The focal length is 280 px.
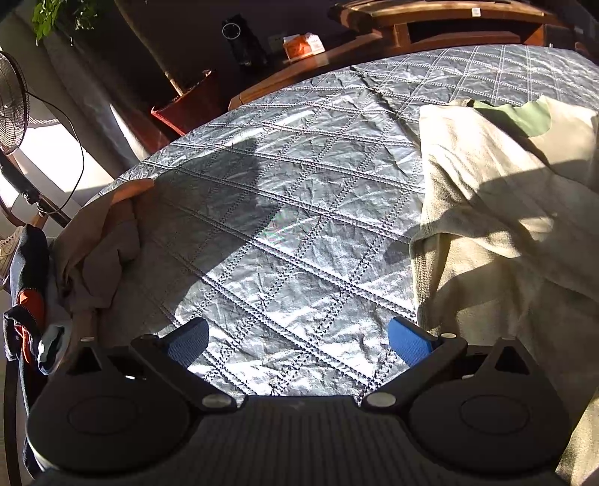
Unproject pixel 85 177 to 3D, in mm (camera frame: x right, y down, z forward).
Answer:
(-853, -309, 844)

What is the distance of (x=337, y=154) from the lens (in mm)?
268

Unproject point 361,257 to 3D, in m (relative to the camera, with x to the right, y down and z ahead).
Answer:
(0.046, 0.002, 0.201)

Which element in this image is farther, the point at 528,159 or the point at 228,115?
the point at 228,115

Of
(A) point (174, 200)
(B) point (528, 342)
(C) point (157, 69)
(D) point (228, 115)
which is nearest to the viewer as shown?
(B) point (528, 342)

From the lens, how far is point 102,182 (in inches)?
35.14

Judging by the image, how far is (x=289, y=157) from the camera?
0.960ft

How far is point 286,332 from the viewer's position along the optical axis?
0.192m

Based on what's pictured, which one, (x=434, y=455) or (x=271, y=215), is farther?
(x=271, y=215)

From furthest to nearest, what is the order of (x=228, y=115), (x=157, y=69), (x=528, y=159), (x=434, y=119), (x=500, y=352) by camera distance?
(x=157, y=69), (x=228, y=115), (x=434, y=119), (x=528, y=159), (x=500, y=352)

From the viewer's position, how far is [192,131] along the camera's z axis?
0.432 metres

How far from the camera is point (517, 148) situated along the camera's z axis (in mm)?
173

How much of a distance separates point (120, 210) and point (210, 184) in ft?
0.476

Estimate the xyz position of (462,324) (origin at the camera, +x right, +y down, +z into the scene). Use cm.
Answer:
(10.0, 4.3, 14.5)

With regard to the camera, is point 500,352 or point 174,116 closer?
point 500,352

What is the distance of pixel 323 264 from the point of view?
210 mm

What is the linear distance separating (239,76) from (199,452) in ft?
3.652

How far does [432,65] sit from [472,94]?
0.095m

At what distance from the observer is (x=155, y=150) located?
0.923 meters

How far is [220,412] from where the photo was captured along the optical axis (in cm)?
5.7

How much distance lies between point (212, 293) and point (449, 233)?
197mm

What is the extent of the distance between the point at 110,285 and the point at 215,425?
1.021 ft

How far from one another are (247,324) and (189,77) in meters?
0.953
